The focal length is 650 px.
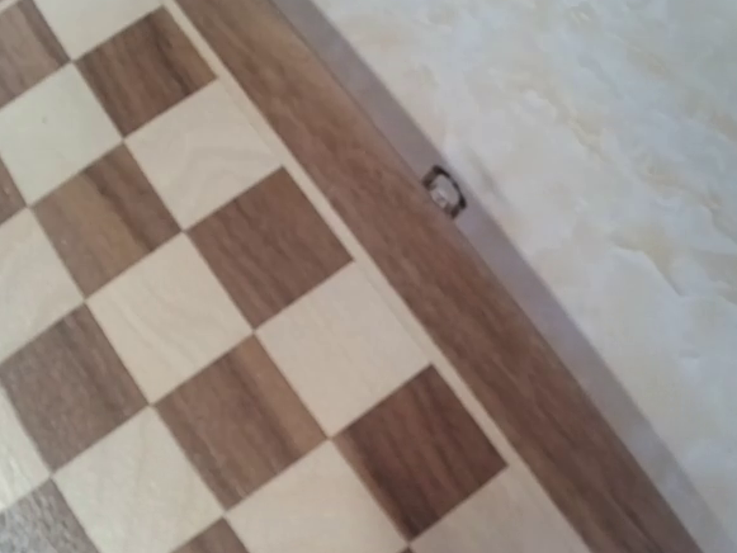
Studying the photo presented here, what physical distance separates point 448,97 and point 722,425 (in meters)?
0.129

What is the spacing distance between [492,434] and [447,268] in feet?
0.135

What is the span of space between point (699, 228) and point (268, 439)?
144mm

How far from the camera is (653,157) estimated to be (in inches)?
7.63

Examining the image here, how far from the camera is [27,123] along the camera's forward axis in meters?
0.159

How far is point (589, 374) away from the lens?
178mm

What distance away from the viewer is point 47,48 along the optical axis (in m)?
0.164

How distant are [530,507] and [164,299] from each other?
100 millimetres

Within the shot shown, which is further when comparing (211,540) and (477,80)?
(477,80)

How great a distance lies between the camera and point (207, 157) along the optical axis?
160mm

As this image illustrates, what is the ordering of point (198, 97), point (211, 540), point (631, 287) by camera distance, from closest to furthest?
point (211, 540)
point (198, 97)
point (631, 287)

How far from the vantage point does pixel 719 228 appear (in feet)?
0.624

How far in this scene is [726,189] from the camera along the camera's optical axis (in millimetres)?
193

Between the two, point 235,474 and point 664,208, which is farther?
point 664,208

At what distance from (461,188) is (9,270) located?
12.6 centimetres

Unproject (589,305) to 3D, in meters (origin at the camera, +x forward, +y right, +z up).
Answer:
(0.182, 0.064, -0.008)

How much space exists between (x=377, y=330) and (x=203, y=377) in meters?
0.042

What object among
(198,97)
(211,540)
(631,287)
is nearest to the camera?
(211,540)

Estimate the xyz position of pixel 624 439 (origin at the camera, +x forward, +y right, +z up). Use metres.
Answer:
(0.175, 0.073, -0.046)

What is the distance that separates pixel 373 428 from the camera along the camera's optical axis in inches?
5.81

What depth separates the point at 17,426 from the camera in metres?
0.142

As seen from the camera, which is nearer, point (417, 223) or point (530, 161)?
point (417, 223)

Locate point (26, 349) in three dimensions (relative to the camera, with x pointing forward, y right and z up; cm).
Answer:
(14.6, -8.4, -1.8)
